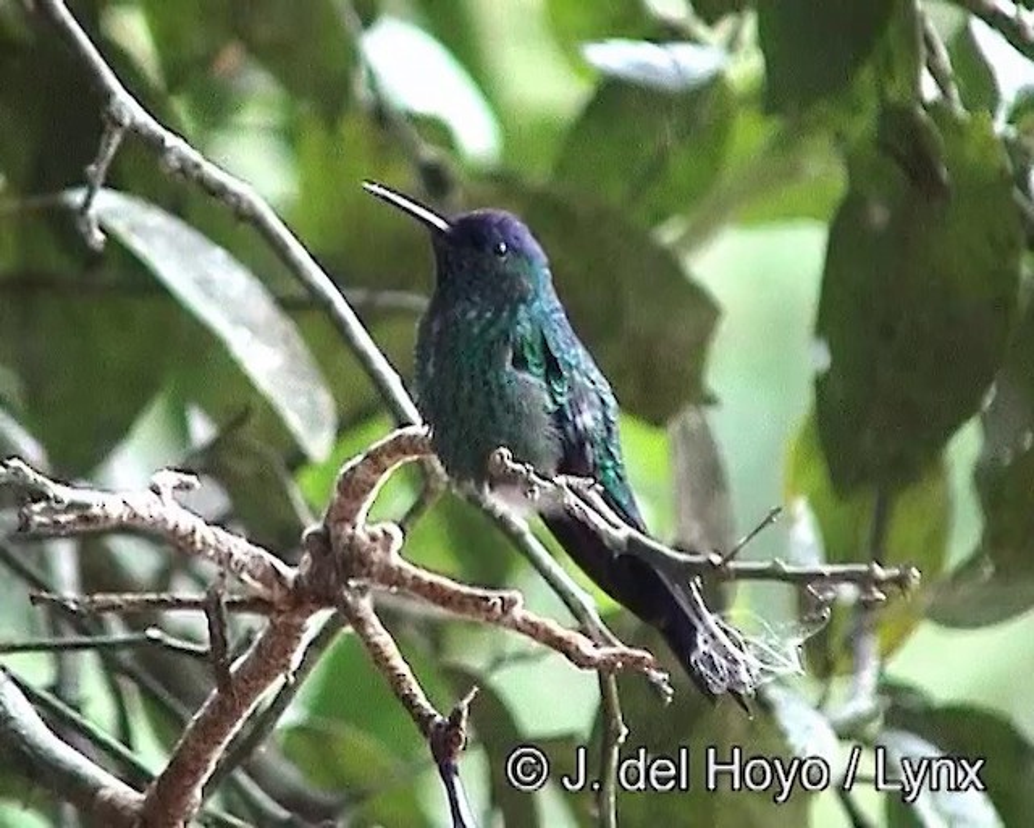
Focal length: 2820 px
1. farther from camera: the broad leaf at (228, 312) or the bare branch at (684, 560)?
the broad leaf
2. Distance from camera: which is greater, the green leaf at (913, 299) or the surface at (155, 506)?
the green leaf at (913, 299)
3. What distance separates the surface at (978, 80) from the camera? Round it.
55 cm
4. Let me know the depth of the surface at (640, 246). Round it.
59 cm
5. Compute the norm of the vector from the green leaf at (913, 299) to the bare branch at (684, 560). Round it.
17 cm
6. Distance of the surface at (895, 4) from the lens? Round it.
52 cm
